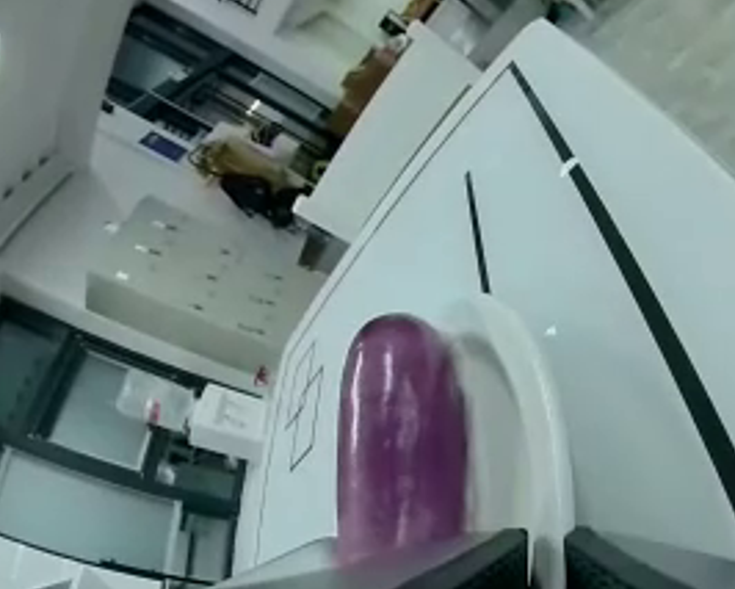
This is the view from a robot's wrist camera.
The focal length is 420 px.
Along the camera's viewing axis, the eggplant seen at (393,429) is 0.140 metres out.
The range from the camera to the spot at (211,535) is 2.683 metres.
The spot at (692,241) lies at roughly 0.110 metres from the camera.
